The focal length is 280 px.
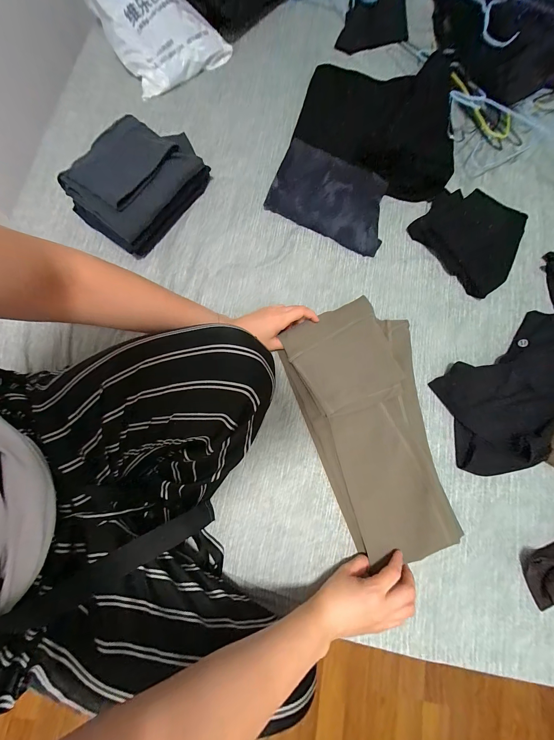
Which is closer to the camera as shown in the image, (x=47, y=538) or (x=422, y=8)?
(x=47, y=538)

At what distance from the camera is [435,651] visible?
391mm

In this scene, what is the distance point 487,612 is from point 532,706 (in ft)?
2.332

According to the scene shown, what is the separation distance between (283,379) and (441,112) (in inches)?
21.37

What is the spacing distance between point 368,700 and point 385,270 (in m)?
1.141

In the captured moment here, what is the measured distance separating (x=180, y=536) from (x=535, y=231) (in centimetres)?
79.8

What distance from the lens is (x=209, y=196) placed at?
22.34 inches

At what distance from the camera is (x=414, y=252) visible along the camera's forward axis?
20.67 inches

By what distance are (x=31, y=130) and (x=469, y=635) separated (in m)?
1.337

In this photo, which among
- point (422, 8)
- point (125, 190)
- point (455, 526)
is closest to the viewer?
point (455, 526)

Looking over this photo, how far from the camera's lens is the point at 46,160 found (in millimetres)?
731

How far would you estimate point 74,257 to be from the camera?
0.296 m

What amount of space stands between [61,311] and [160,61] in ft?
2.200

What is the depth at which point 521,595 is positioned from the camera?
398mm

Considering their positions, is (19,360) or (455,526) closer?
(455,526)

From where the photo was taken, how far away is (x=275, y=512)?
43.9cm

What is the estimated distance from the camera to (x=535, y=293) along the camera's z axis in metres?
0.504

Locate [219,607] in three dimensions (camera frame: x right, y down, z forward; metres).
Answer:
(-0.076, 0.317, 0.375)

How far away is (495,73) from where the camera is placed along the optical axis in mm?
527

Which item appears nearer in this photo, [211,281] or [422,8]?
[211,281]

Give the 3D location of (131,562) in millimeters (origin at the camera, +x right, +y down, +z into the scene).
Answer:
(-185, 244, 359)

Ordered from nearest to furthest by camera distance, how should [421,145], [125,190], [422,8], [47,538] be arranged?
1. [47,538]
2. [125,190]
3. [421,145]
4. [422,8]

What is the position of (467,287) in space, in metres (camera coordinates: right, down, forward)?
(0.346, -0.150, 0.512)
